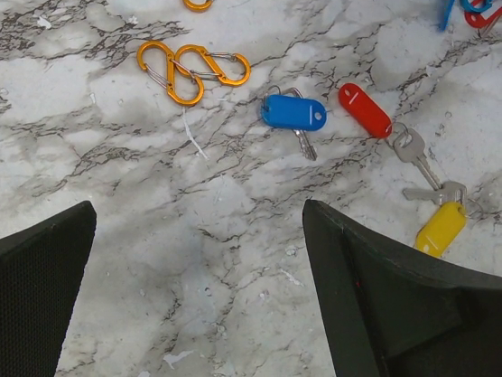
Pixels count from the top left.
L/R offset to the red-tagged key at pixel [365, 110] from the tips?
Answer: right by 11.4 centimeters
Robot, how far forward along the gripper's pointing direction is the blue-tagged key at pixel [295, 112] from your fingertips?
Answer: about 10.0 centimeters
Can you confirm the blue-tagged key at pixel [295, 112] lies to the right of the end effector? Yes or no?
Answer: yes
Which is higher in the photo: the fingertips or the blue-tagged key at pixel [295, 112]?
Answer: the blue-tagged key at pixel [295, 112]
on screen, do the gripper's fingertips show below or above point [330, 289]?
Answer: above
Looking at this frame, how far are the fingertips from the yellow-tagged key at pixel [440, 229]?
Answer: about 20.0 centimeters
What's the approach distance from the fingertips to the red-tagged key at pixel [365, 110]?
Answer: about 10.8 centimeters
